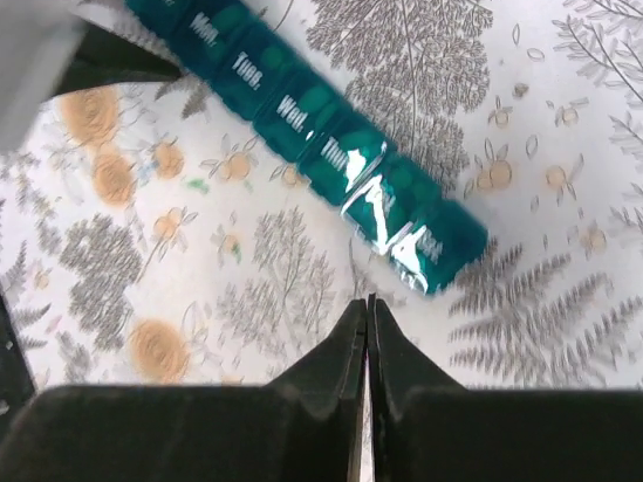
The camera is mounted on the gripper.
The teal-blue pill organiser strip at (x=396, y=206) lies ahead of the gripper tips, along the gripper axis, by 61 mm.
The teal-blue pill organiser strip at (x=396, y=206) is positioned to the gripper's right.
